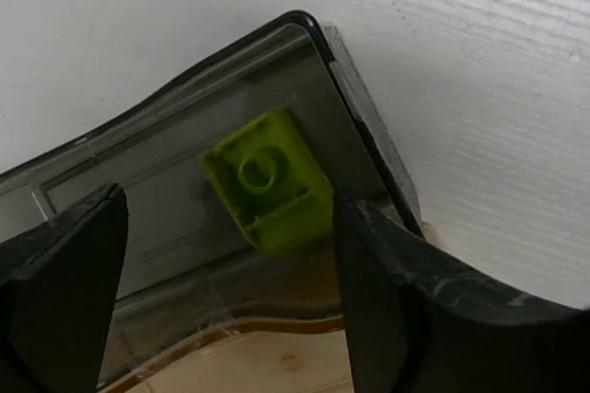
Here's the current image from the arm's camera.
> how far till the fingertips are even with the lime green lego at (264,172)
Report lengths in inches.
The lime green lego at (264,172): 1.3 inches.
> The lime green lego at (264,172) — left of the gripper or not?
no
